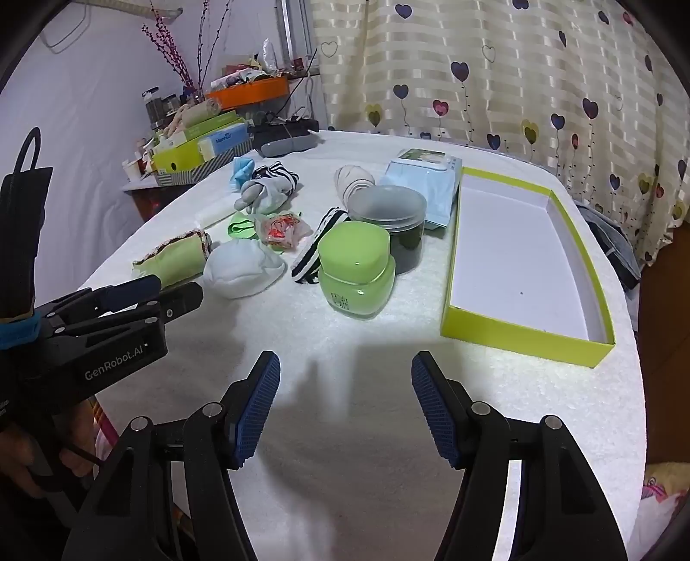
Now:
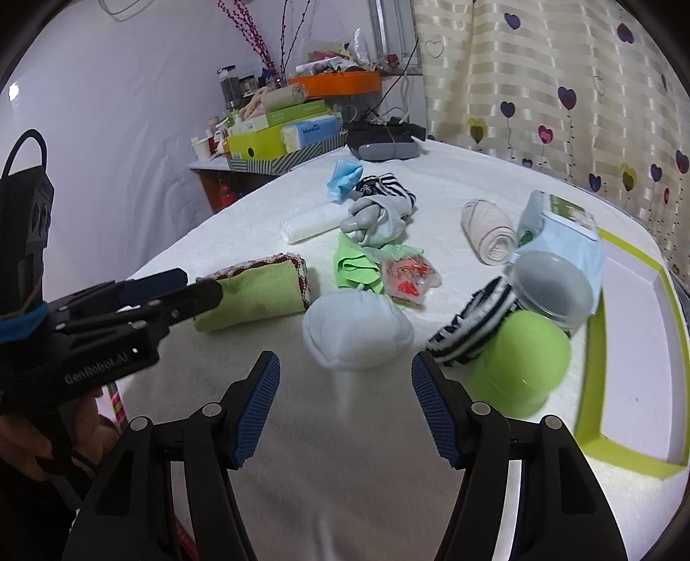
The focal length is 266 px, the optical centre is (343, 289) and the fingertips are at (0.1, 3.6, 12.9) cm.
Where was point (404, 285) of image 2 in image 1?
[272, 231]
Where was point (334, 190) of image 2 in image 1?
[233, 182]
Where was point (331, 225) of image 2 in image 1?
[232, 209]
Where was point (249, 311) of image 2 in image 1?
[169, 277]
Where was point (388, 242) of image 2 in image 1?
[272, 211]
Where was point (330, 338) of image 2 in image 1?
[216, 272]
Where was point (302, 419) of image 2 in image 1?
[206, 337]
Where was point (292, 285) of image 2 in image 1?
[198, 251]
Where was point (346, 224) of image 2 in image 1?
[238, 203]
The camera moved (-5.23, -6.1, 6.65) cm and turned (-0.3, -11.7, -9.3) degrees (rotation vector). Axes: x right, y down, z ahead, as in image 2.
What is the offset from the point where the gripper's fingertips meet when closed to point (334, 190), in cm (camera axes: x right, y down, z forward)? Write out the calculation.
Same point in image 1: (233, 182)
Lens distortion: too large to triangulate
Depth by eye ≈ 30.3 cm
Right of the camera ≈ -1.0 cm
Down from the camera ≈ -11.7 cm
Offset = (right, down, depth) − fingertips = (-1.0, -11.7, 30.3) − (0.1, 3.6, 12.9) = (-1.1, -15.3, 17.4) cm
Between the fingers? no
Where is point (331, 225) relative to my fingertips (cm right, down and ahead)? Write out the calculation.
Same point in image 1: (232, 209)
Lens distortion: too large to triangulate
Depth by eye ≈ 30.9 cm
Right of the camera ≈ -1.4 cm
Down from the camera ≈ -7.6 cm
Offset = (right, down, depth) − fingertips = (-1.4, -7.6, 30.9) − (0.1, 3.6, 12.9) = (-1.5, -11.2, 18.0) cm
Between the fingers? no
